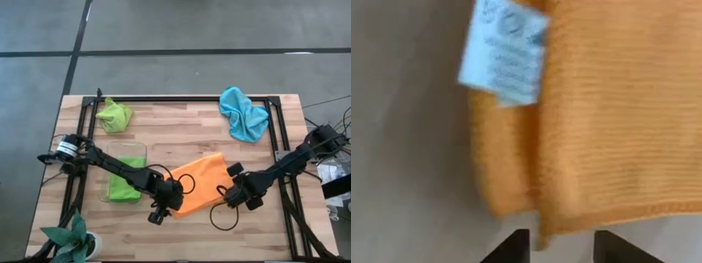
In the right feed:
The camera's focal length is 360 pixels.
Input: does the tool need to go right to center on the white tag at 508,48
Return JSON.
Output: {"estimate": false}
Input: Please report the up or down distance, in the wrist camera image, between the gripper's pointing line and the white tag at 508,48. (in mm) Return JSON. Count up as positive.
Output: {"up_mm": 57}
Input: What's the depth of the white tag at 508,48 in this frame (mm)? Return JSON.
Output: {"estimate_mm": 79}
